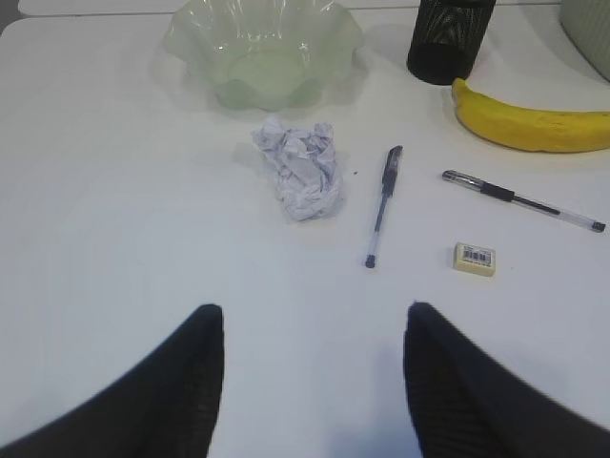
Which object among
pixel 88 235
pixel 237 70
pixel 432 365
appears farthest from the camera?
pixel 237 70

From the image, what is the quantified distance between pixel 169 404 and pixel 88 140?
464mm

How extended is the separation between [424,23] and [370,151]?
6.47 inches

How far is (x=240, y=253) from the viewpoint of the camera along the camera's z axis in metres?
0.406

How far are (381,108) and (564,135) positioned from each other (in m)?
0.188

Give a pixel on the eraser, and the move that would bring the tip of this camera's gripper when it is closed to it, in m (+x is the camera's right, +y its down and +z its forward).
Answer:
[475, 258], offset (0.141, 0.006, 0.278)

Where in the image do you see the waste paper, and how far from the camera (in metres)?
[300, 167], 0.420 metres

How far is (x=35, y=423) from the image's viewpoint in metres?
0.316

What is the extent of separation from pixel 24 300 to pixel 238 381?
184 millimetres

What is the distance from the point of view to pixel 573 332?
372 millimetres

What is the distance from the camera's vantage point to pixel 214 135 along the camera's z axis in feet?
1.628

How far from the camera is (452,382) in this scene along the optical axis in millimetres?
86

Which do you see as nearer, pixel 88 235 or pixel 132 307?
pixel 132 307

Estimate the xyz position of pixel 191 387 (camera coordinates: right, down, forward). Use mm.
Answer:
(-23, 34, 92)

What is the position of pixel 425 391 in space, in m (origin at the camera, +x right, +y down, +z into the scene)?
(0.026, 0.038, 0.101)

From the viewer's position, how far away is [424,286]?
0.392m

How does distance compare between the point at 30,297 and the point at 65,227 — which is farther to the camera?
the point at 65,227

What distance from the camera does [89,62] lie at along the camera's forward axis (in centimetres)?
56.6

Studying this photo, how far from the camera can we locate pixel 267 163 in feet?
1.556
